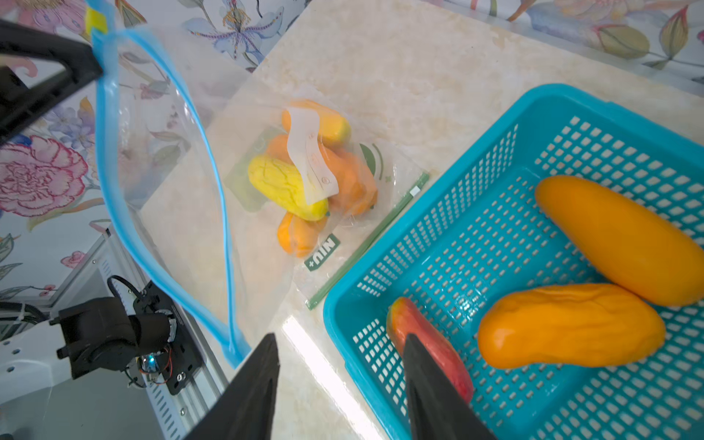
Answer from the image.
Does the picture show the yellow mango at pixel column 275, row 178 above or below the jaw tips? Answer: Above.
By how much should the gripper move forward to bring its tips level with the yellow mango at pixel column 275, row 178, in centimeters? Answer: 18.9
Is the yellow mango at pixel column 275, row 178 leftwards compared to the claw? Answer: Yes.
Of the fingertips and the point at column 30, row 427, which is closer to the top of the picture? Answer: The fingertips.
